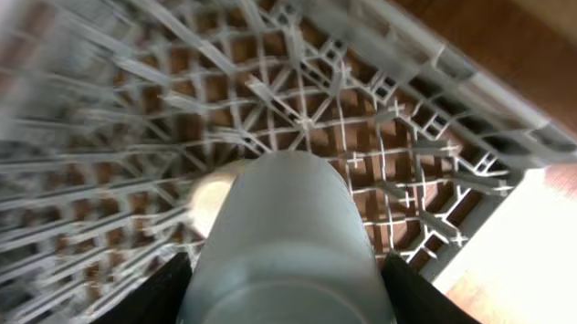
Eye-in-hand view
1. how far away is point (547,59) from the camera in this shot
I'd say 0.315 m.
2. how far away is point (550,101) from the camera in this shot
I'd say 0.316 m.
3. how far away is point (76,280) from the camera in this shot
I'd say 0.360 m.
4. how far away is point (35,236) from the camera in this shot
I'd say 0.362 m.
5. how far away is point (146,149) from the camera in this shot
I'd say 0.343 m.
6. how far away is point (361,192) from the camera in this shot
I'd say 0.332 m.
